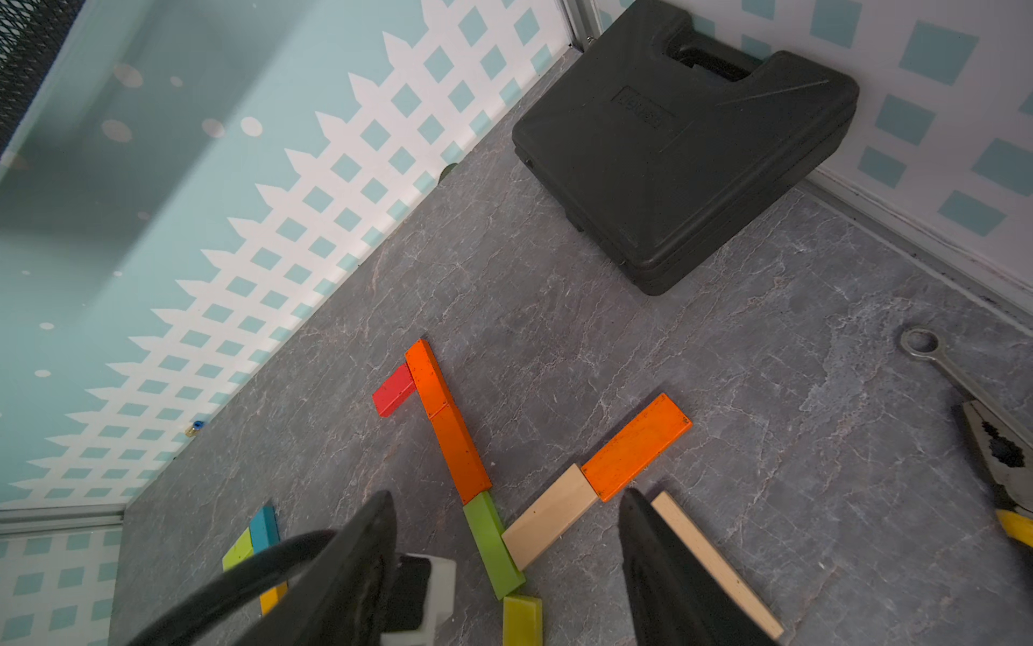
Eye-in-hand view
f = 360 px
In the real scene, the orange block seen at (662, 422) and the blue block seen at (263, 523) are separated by 50.9 centimeters, point to point.
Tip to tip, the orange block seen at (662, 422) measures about 9.0 centimeters.
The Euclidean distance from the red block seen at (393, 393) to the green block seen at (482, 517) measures 17.4 centimeters.
